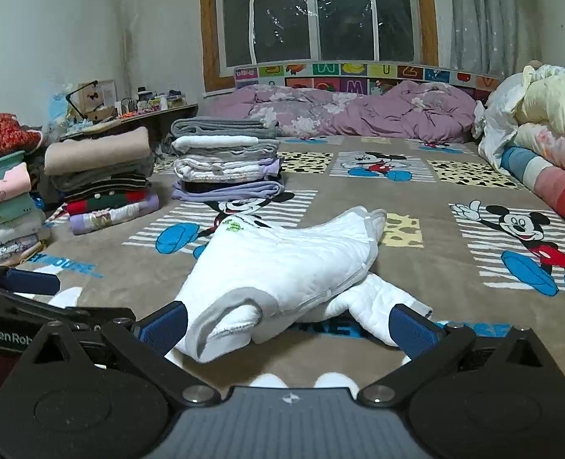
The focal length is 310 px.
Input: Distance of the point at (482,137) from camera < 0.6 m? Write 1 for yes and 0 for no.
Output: 0
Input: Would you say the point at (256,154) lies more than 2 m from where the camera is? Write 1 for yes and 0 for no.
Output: 0
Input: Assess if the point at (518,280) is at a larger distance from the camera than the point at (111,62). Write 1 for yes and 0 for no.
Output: 0
